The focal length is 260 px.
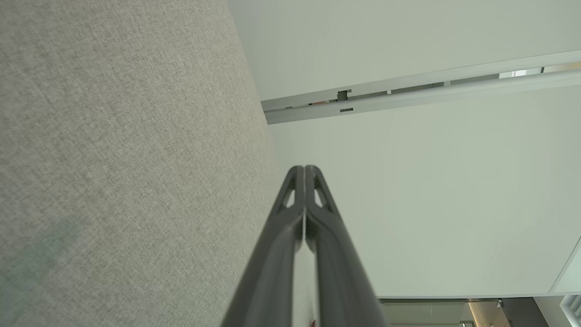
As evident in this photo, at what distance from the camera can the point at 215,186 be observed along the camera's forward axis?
251mm

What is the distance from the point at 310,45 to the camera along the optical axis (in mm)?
593

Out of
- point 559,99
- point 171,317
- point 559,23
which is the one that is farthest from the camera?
point 559,99

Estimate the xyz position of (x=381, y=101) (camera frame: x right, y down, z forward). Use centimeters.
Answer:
(23.0, -15.6, 64.4)

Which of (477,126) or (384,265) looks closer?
(477,126)

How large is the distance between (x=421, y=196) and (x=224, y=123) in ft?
2.379

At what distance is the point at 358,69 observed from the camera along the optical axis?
1.997ft

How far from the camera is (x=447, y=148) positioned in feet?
2.285

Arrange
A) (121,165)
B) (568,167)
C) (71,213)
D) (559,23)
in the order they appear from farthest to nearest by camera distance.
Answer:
1. (568,167)
2. (559,23)
3. (121,165)
4. (71,213)

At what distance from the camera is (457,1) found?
49.9 cm

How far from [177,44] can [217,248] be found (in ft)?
0.603

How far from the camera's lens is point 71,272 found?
0.128 metres

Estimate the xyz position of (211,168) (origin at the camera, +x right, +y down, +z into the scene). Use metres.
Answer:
(-0.074, 0.004, 0.247)

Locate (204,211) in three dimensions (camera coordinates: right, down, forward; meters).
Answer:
(-0.075, 0.042, 0.231)

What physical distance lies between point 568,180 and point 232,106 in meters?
0.976

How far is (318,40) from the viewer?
58.3 cm

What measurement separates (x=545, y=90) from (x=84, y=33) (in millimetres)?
851

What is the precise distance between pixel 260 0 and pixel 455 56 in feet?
1.476

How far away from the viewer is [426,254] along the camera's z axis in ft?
3.126

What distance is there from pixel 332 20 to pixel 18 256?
0.605 m

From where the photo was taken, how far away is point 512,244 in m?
0.877
